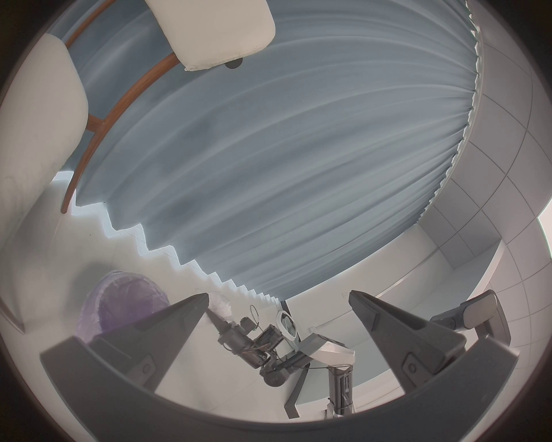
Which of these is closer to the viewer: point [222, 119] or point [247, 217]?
Point [222, 119]
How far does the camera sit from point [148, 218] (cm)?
50.8 cm
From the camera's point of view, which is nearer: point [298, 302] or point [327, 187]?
Point [327, 187]
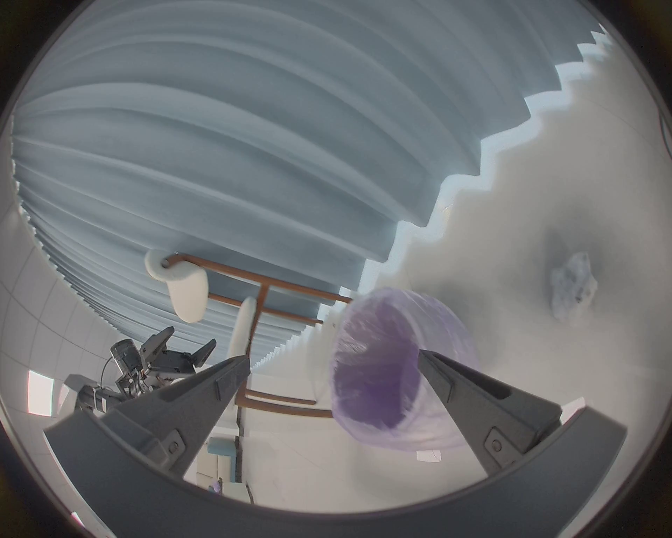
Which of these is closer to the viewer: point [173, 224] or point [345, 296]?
Point [173, 224]
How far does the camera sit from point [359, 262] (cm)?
74.0 cm
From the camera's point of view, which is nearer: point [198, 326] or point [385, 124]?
Point [385, 124]
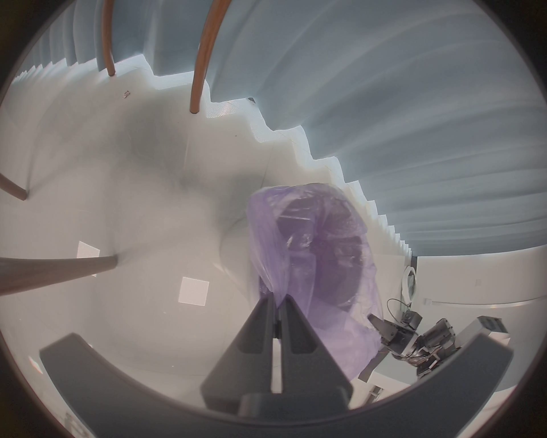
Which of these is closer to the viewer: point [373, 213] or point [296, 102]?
Point [296, 102]
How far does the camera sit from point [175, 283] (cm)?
28.4 cm
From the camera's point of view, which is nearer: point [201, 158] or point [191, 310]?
Point [191, 310]
